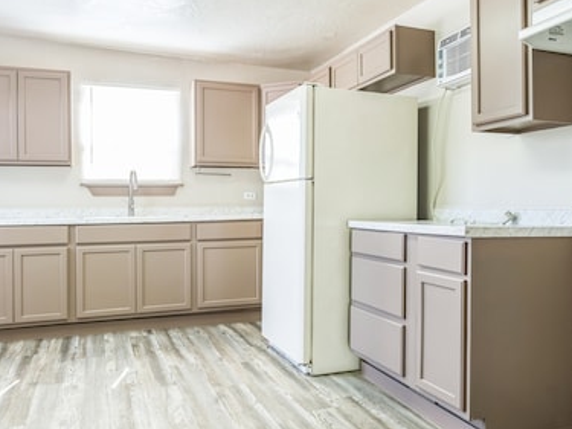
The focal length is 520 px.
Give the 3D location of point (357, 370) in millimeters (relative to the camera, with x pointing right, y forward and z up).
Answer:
(442, 3178, -947)

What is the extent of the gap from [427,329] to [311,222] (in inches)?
38.9

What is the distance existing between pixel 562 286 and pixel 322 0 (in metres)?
2.36

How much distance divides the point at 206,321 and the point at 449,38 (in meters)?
2.96

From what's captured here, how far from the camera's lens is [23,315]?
3971mm

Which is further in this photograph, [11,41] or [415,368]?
[11,41]

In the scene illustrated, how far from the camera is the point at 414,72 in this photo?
3289 millimetres

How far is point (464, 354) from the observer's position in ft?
6.96

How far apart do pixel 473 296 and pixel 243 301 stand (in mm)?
2696

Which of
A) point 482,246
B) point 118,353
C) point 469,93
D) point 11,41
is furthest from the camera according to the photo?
point 11,41

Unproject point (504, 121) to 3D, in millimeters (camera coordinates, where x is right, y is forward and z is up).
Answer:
(1003, 2315, 427)

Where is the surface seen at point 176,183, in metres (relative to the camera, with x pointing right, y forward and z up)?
(-1.01, 4.85, 0.29)

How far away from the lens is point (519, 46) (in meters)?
2.19

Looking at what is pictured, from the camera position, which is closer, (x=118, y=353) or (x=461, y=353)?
(x=461, y=353)

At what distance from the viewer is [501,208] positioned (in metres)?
2.72

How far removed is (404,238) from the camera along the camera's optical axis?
2.57 m

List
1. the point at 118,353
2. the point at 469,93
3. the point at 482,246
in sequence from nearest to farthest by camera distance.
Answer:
the point at 482,246, the point at 469,93, the point at 118,353

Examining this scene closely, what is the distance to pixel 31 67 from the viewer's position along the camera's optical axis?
14.2 ft

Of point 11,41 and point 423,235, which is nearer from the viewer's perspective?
point 423,235

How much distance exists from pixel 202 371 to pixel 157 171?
225cm

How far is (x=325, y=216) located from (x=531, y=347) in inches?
52.7

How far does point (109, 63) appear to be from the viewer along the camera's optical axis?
466 cm

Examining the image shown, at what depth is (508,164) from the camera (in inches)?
105
